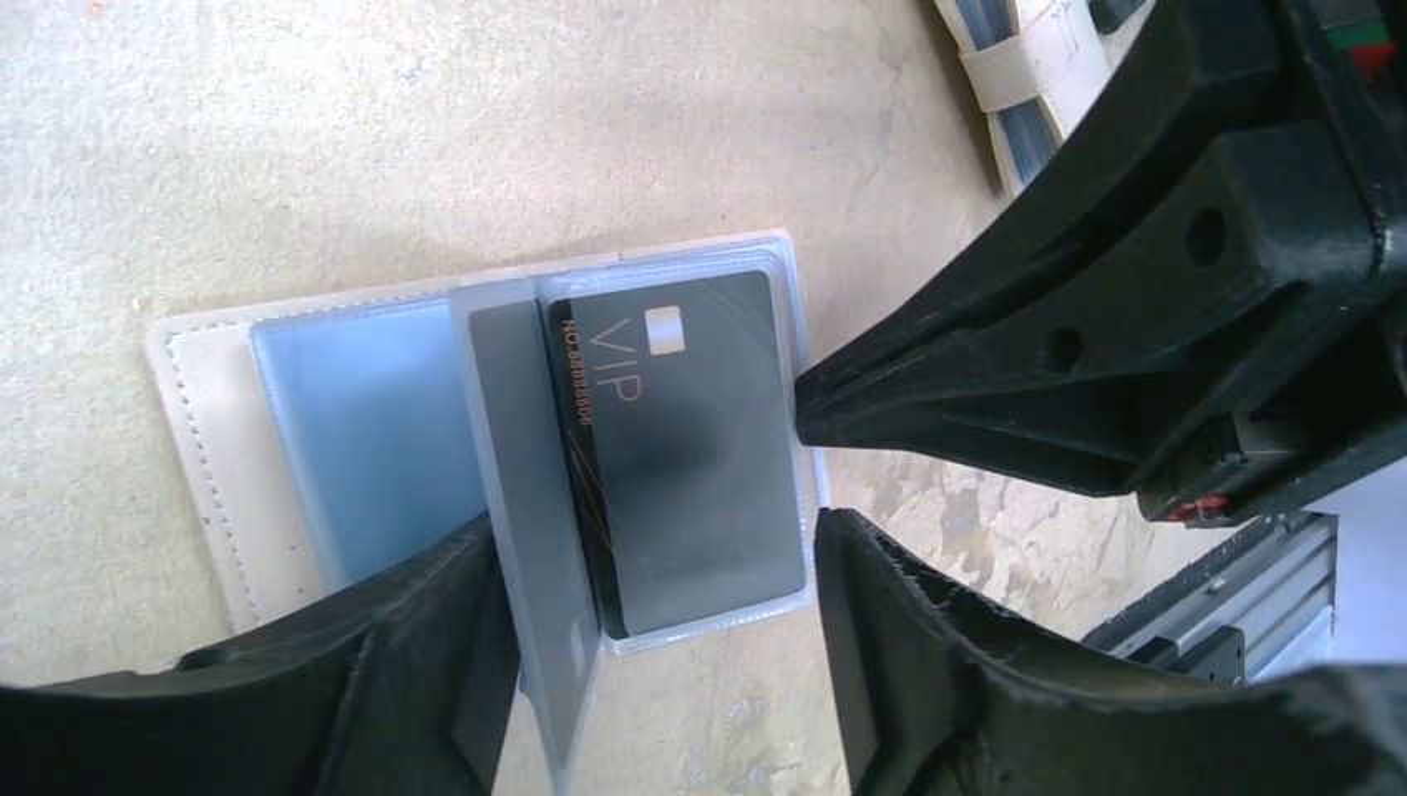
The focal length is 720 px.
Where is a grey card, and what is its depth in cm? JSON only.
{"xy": [676, 340], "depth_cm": 17.3}
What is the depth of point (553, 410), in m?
0.161
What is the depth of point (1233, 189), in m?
0.091
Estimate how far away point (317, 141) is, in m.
0.146
